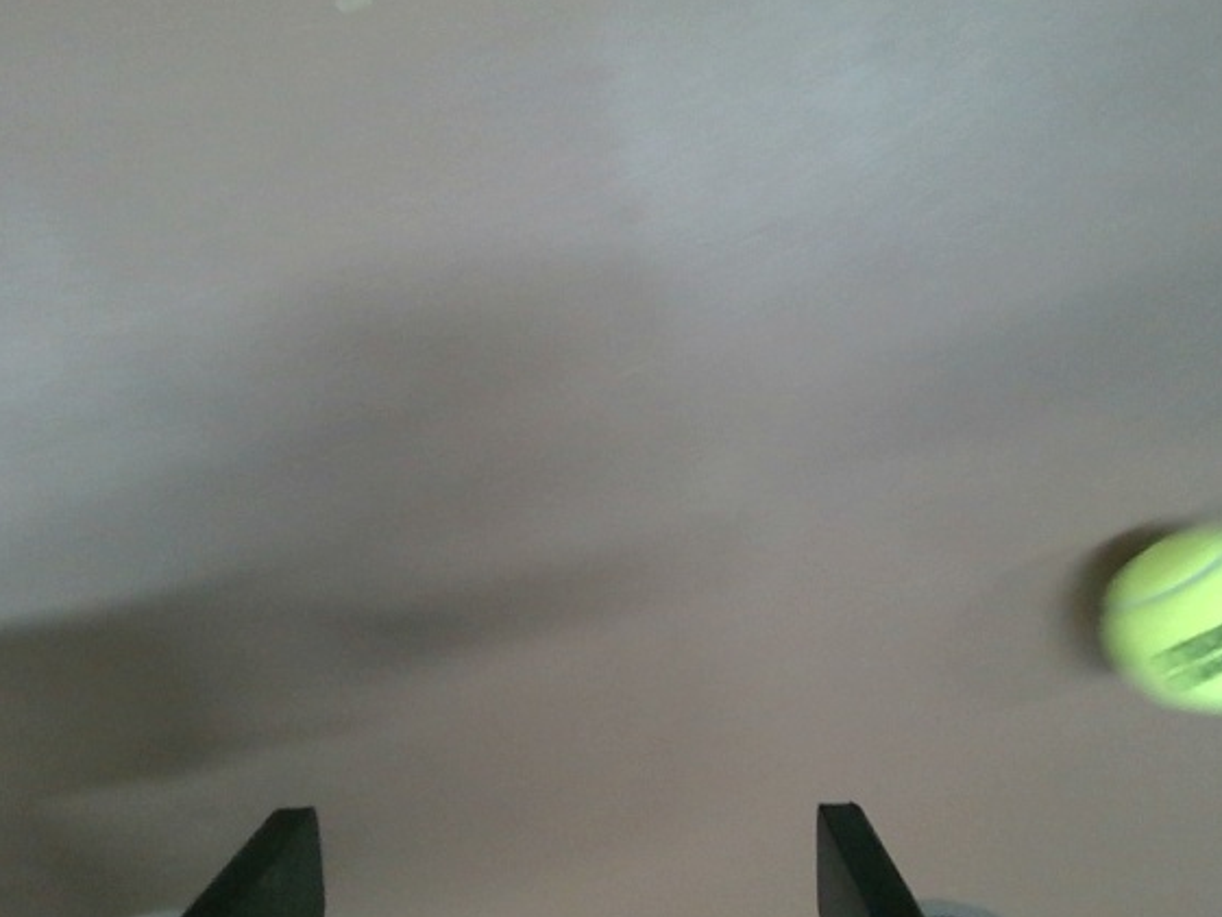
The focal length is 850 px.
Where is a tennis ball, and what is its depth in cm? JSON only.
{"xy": [1210, 619], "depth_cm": 30.6}
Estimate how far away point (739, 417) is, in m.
0.326
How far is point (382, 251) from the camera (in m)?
0.302
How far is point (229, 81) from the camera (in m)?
0.282
